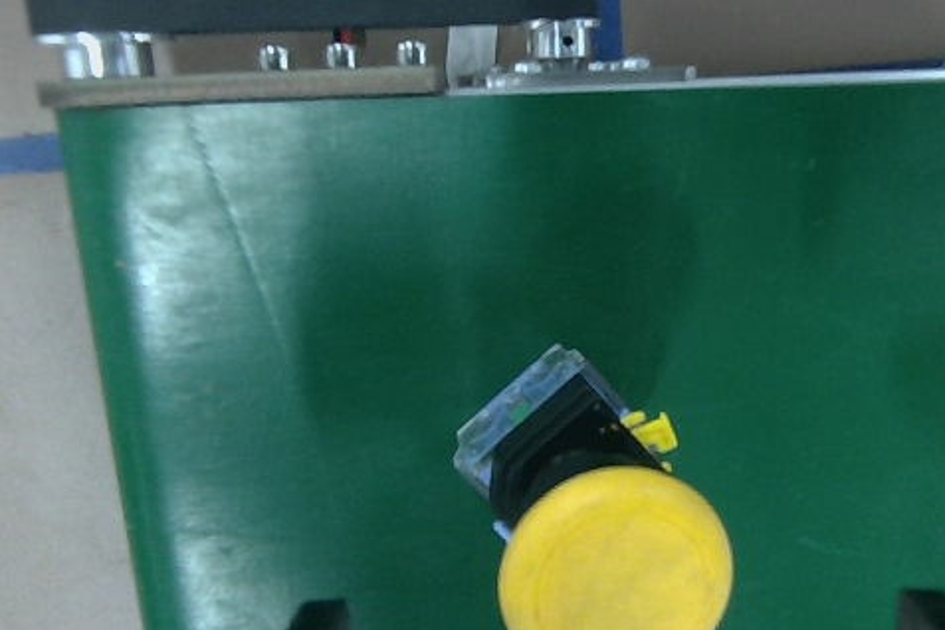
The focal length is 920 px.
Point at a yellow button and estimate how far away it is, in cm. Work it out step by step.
Location: (615, 573)
Edge pixels: (500, 578), (730, 578)
Span in the image = 730 - 500 = 230 px
Real span: about 4.1 cm
Distance = focal length * real span / span in the image = 920 * 4.1 / 230 = 16.4 cm
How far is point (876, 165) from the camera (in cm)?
21.2
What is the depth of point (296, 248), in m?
0.194
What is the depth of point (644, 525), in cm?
15.9
